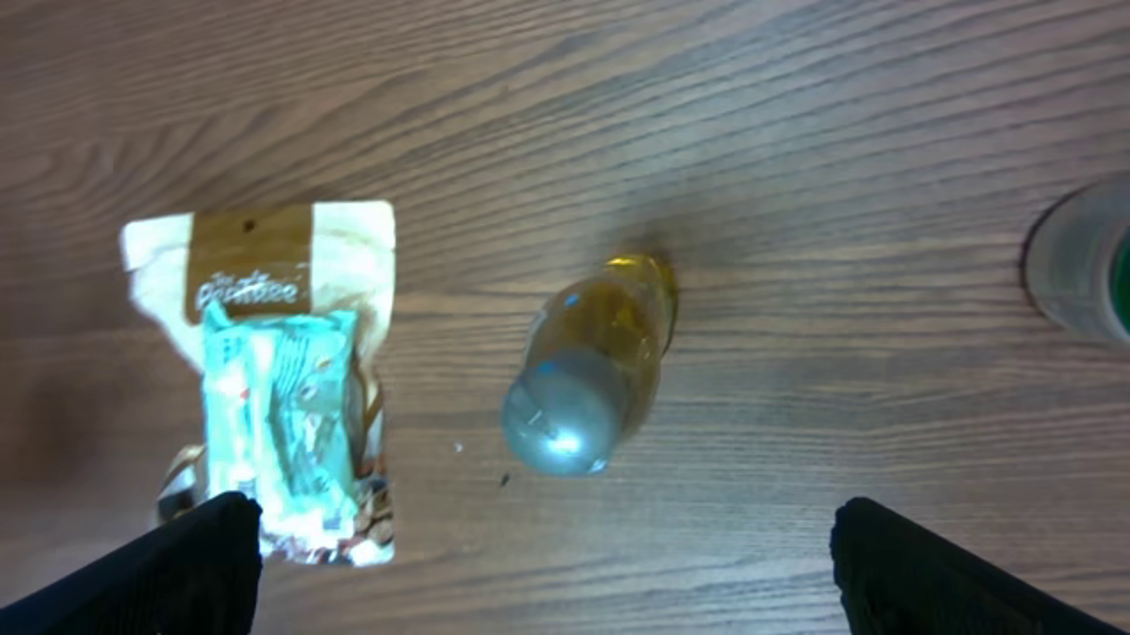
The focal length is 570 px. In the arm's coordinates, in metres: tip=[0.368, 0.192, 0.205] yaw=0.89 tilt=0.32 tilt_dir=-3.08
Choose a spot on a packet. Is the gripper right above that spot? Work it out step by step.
Packet: pixel (260, 283)
Spot straight below the gripper: (604, 420)
Offset right in the image ≈ -0.204 m
Offset up in the image ≈ 0.009 m
Image right, in the arm's axes = (cos(yaw), sin(yaw)) = (cos(0.89), sin(0.89)) = (0.629, 0.777)
Image up, in the arm's axes = (-sin(yaw), cos(yaw)) = (-0.777, 0.629)
Move = offset right × image right + offset up × image up = -0.204 × (0.629, 0.777) + 0.009 × (-0.777, 0.629) = (-0.135, -0.153) m
Goal = tip + move = (0.368, 0.192) + (-0.135, -0.153) = (0.233, 0.039) m
Distance to move = √((-0.135)² + (-0.153)²) = 0.204 m
Lined up (within 0.02 m)? 0.204 ≥ 0.02, so no
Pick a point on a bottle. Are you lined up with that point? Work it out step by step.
Bottle: pixel (1077, 258)
Spot straight below the gripper: (604, 420)
Offset right in the image ≈ 0.159 m
Offset up in the image ≈ 0.034 m
Image right, in the arm's axes = (cos(yaw), sin(yaw)) = (cos(0.89), sin(0.89)) = (0.629, 0.777)
Image up, in the arm's axes = (-sin(yaw), cos(yaw)) = (-0.777, 0.629)
Move = offset right × image right + offset up × image up = 0.159 × (0.629, 0.777) + 0.034 × (-0.777, 0.629) = (0.074, 0.145) m
Goal = tip + move = (0.368, 0.192) + (0.074, 0.145) = (0.442, 0.337) m
Distance to move = √(0.074² + 0.145²) = 0.163 m
Lined up (within 0.02 m)? 0.163 ≥ 0.02, so no
